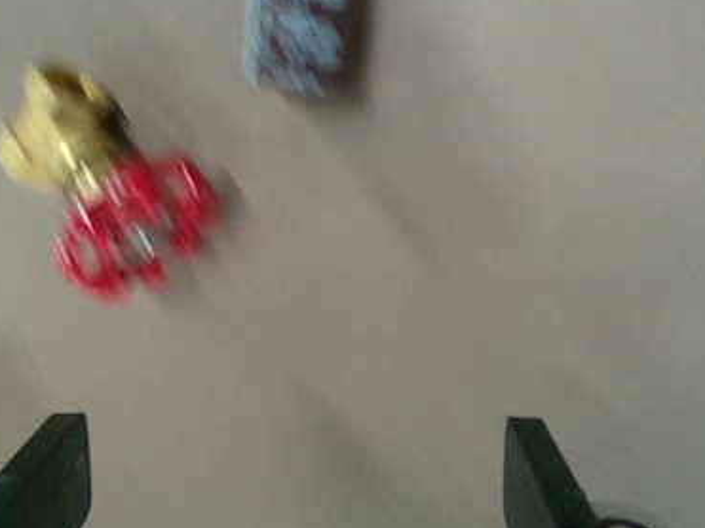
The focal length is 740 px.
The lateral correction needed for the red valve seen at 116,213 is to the left.
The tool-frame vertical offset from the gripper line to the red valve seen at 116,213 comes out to 0.05 metres up.
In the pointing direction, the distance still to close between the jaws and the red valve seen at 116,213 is 0.04 metres.
